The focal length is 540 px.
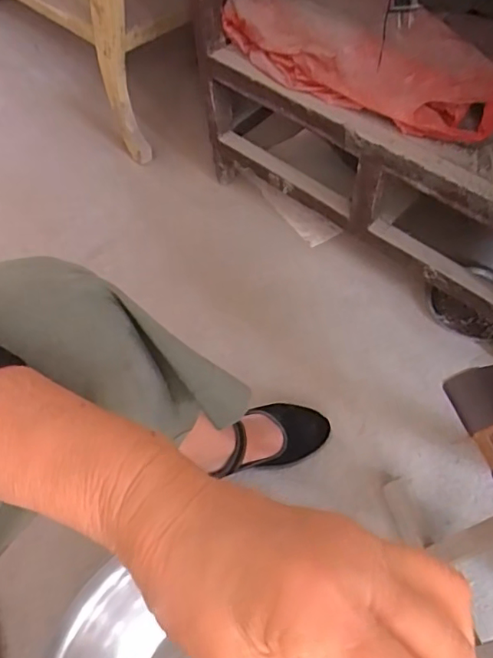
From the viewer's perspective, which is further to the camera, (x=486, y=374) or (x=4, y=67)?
(x=4, y=67)

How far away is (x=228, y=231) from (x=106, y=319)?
2.040 ft

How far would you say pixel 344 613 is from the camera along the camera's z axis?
16.3 centimetres

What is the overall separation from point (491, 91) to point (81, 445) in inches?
25.20

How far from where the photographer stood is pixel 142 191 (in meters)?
0.982

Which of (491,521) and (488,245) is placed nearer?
(491,521)

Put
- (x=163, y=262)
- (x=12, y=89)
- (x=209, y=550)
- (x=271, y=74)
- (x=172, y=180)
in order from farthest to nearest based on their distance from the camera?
1. (x=12, y=89)
2. (x=172, y=180)
3. (x=163, y=262)
4. (x=271, y=74)
5. (x=209, y=550)

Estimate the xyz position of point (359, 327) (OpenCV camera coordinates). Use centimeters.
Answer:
(17.2, -0.3, 82.8)

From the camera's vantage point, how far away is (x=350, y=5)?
68.6 centimetres

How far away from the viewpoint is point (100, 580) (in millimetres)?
549

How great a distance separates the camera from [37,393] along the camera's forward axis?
23.0 centimetres

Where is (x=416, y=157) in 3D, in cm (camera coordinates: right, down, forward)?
(20.8, -21.0, 65.7)

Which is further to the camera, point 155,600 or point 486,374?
point 486,374

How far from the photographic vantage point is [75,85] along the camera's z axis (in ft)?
3.801

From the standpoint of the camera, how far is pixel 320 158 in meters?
1.086

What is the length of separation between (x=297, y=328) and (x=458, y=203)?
0.291 meters

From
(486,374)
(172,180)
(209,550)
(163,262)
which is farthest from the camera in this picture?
(172,180)

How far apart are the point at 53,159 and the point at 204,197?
1.144ft

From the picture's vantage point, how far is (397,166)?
0.673 meters

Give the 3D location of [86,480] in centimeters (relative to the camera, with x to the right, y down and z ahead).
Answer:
(-6.0, 5.7, 20.5)

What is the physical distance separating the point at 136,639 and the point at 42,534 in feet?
0.562

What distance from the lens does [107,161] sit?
1.058 m
